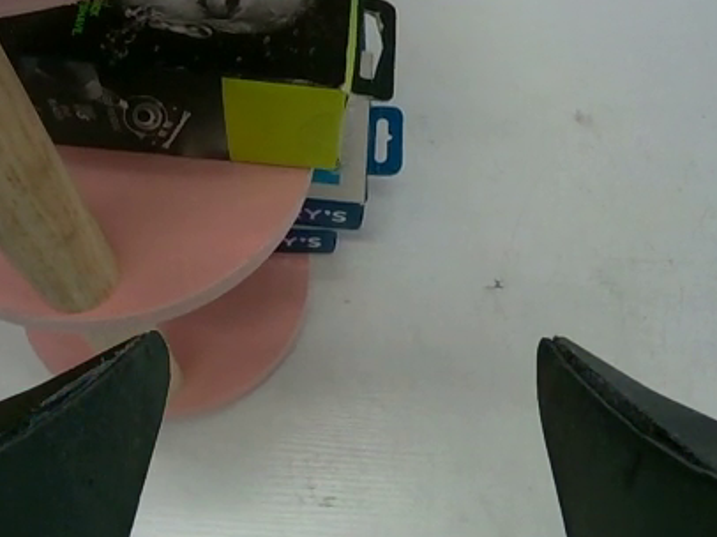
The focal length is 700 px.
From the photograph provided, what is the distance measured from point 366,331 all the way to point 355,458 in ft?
0.28

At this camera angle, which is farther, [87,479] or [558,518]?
[558,518]

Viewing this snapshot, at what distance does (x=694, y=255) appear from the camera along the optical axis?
0.52m

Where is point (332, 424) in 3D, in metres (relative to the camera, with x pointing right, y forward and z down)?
(-0.016, 0.443, 0.099)

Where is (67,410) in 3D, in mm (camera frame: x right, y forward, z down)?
(-42, 102, 21)

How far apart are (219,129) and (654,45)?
18.92 inches

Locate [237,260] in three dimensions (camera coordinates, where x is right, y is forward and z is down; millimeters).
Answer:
(-47, 272, -3)

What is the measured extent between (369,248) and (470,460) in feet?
0.53

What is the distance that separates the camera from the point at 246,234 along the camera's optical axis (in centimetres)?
27.7

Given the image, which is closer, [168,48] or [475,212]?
[168,48]

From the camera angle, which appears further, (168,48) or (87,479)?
(168,48)

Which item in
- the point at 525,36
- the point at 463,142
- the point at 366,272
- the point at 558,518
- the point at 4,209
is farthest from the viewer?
the point at 525,36

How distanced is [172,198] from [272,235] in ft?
0.14

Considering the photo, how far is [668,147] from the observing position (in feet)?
1.83

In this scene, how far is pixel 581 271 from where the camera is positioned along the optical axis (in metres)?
0.50

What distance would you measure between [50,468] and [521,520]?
1.265 ft

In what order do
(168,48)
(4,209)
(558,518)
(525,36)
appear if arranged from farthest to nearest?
1. (525,36)
2. (558,518)
3. (168,48)
4. (4,209)

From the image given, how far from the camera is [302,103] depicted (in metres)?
0.25

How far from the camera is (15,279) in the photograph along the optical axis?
0.26m

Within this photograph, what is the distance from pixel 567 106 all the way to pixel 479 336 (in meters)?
0.22

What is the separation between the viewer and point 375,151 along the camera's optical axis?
1.419ft

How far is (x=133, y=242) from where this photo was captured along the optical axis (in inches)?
10.58

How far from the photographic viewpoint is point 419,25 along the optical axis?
1.914 ft
